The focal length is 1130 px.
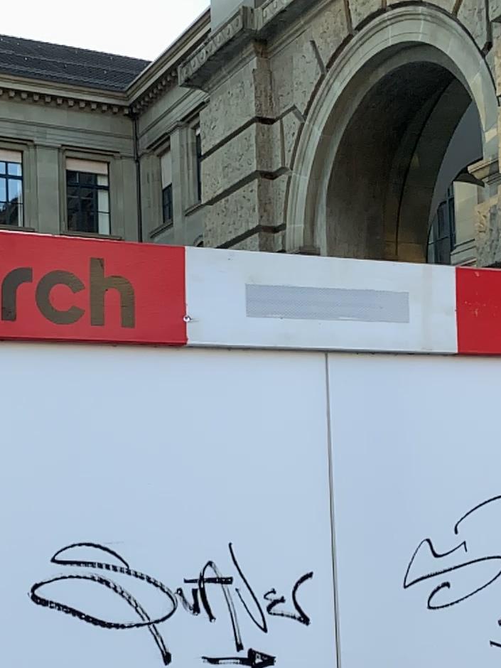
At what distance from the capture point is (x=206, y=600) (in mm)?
1657

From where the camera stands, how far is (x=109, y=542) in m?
1.60

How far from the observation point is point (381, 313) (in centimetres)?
184

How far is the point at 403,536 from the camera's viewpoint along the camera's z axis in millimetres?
1826

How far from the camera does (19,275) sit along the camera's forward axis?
1577mm

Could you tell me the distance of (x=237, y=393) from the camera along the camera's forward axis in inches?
68.2

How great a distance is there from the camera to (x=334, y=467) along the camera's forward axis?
1788 mm

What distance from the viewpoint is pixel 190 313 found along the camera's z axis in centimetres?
170

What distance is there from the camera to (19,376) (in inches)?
62.1
